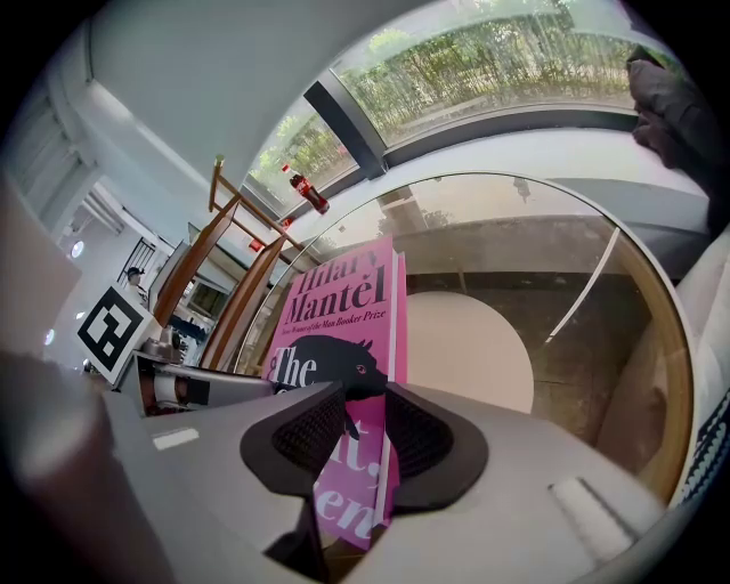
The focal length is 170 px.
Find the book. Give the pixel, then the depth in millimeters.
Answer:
[343, 309], 137 millimeters

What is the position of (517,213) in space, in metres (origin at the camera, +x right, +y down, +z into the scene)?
(0.234, -0.126, 0.199)

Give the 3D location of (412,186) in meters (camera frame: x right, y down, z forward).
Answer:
(0.078, -0.180, 0.252)

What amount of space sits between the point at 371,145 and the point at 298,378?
646mm

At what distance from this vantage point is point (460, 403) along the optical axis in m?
0.068

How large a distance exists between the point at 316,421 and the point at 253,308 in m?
0.582

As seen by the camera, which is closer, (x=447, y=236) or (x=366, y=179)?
(x=447, y=236)

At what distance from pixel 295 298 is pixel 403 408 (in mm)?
142

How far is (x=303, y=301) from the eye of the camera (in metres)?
0.161

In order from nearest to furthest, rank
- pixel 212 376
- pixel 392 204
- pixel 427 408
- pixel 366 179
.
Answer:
pixel 427 408, pixel 212 376, pixel 392 204, pixel 366 179

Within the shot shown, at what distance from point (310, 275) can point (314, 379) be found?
0.102m

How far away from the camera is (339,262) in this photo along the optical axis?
0.519ft

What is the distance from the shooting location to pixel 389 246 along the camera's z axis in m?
0.144

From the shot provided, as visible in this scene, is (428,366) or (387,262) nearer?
(387,262)

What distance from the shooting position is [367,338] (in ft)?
0.394

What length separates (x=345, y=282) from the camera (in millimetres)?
146

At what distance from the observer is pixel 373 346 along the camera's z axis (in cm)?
11.6

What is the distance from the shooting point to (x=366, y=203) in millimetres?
308
